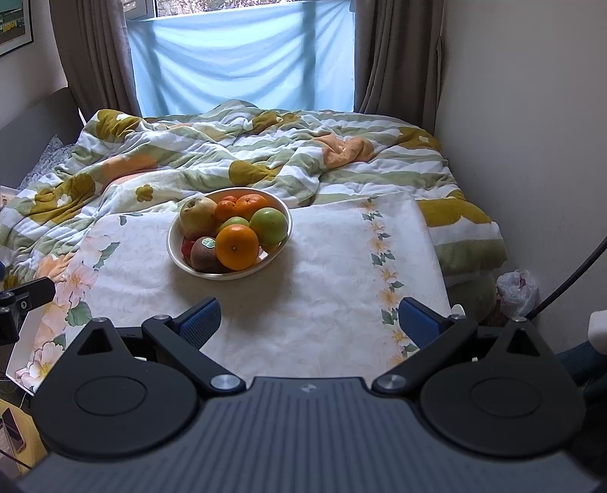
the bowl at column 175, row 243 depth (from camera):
0.406 m
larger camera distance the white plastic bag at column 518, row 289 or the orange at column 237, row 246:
the white plastic bag
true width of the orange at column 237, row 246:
0.059 m
